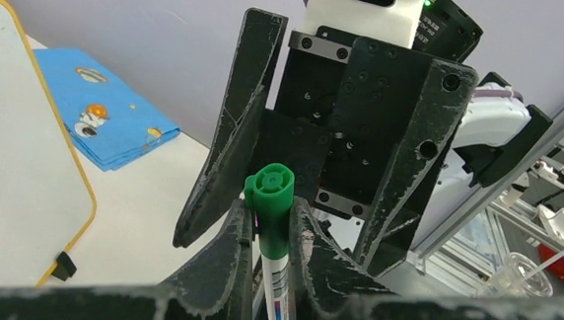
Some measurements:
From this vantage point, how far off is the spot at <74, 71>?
76 centimetres.
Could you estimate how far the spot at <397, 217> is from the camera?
21 centimetres.
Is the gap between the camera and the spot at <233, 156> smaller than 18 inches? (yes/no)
Yes.
